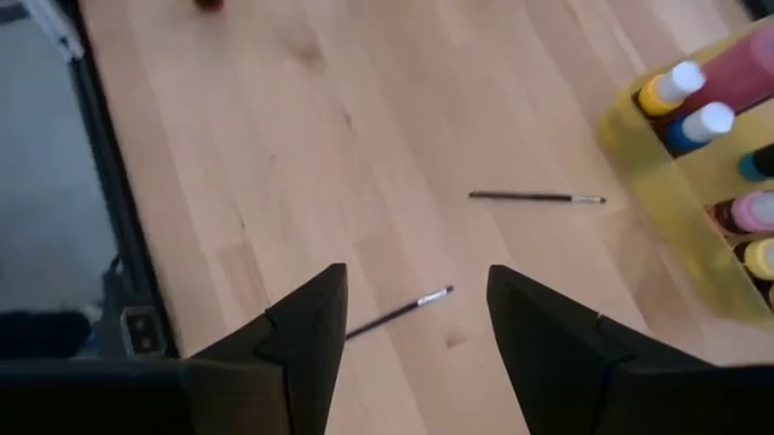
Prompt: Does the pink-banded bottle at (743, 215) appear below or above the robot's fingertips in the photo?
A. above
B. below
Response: A

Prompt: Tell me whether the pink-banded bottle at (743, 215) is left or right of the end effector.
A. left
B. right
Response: B

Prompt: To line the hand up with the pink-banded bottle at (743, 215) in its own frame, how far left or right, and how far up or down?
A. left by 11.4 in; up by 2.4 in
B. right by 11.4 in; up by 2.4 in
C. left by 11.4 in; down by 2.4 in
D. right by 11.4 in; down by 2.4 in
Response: D

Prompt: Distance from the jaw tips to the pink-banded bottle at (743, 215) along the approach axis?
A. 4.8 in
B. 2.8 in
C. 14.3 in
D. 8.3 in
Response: D

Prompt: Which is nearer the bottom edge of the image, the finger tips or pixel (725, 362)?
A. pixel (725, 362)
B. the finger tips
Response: A

